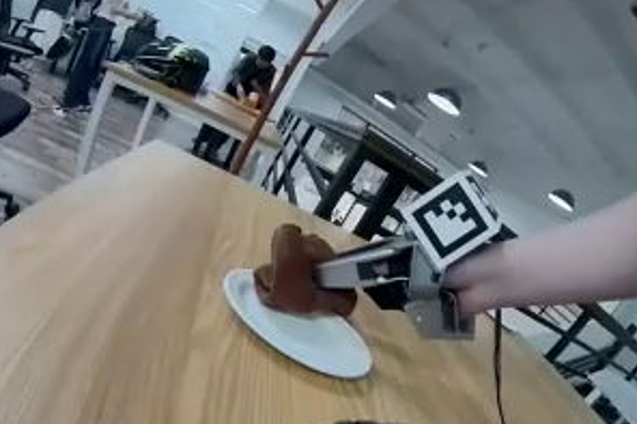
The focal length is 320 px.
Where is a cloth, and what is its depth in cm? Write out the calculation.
Location: (289, 274)
Endpoints: (292, 314), (326, 244)
Apparent span = sqrt((326 - 292)^2 + (314 - 244)^2) = 78 px
True span ≈ 8.6 cm
Depth = focal length * true span / apparent span = 320 * 8.6 / 78 = 35.3 cm
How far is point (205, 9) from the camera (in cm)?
405.2
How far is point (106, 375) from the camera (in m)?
0.17
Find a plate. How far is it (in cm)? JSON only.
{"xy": [298, 334], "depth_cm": 33.1}
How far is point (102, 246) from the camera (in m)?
0.27
